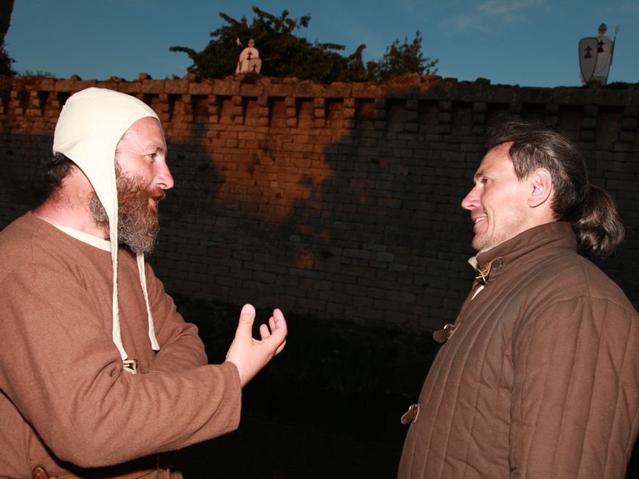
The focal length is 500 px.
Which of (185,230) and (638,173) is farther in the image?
(185,230)

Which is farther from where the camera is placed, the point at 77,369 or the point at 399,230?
the point at 399,230

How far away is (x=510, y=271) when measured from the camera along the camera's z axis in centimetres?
178

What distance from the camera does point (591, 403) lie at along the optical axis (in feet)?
4.24

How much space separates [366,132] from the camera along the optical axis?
28.3ft

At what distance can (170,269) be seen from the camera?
9.55m

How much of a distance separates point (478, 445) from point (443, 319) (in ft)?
21.6

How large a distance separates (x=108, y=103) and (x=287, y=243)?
7.31 m

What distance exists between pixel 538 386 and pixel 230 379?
823 millimetres

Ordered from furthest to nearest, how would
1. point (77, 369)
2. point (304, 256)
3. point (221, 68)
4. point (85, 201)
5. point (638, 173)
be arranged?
point (221, 68)
point (304, 256)
point (638, 173)
point (85, 201)
point (77, 369)

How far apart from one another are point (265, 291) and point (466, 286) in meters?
3.45

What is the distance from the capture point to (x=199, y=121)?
9.68 m

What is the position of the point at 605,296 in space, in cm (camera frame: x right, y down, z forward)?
(79, 16, 138)

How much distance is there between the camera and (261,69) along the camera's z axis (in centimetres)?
1037

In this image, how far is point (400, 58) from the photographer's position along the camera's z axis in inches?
786

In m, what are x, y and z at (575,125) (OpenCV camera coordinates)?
(3.87, -1.73, 7.60)

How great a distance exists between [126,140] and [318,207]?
7195 millimetres

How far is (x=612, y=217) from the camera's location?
1.95 m

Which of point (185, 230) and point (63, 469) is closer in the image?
point (63, 469)

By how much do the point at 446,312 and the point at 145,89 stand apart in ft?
22.9

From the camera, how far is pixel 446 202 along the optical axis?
809 cm

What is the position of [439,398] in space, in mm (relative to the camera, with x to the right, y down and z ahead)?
(408, 540, 1702)

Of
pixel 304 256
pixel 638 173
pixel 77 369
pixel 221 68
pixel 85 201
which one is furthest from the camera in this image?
pixel 221 68
